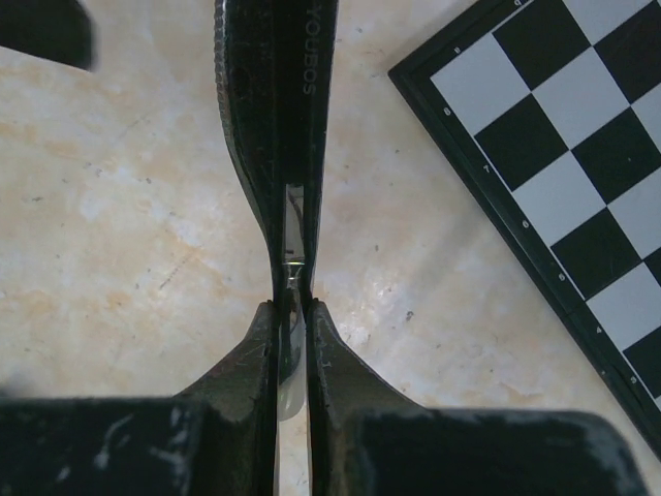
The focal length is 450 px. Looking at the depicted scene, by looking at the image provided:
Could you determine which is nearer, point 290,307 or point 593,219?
point 290,307

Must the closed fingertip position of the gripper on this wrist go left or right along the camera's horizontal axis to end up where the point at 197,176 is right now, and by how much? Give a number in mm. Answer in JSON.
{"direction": "left", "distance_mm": 62}

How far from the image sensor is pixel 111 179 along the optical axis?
242mm

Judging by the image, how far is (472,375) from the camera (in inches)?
10.58

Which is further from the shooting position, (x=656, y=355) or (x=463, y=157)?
(x=656, y=355)

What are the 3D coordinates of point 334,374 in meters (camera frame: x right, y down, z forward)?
(0.001, 0.025, 0.088)

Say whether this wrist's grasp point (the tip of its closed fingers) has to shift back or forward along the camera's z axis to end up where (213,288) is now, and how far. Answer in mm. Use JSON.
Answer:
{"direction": "forward", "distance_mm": 105}

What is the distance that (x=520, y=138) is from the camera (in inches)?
9.01

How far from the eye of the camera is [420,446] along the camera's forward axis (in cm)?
3.2

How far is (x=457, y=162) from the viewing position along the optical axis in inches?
9.06

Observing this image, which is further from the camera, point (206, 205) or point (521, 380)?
point (521, 380)

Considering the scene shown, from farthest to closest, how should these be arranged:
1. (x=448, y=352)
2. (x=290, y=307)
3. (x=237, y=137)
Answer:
(x=448, y=352) > (x=290, y=307) > (x=237, y=137)

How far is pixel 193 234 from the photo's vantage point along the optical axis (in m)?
0.248

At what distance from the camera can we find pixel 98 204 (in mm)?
243

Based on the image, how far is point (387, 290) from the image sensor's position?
0.849 ft

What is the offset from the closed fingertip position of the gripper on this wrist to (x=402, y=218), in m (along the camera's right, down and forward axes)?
(0.051, -0.038, 0.104)

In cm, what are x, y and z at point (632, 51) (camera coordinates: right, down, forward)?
(14.8, -9.7, 22.5)

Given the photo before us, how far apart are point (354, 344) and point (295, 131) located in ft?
0.603

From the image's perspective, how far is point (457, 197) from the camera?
25.3 centimetres

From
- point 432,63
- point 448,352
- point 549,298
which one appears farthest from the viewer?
point 448,352

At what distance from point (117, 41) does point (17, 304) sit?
0.523ft

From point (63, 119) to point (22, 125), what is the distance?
0.023 meters

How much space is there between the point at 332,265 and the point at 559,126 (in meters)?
0.137

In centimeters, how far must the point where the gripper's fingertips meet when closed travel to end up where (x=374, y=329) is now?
12.2

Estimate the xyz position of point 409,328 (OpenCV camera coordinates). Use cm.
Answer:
(4.6, 4.7, 26.3)

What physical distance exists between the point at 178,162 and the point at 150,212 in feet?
0.105

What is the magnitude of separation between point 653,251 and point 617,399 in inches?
3.31
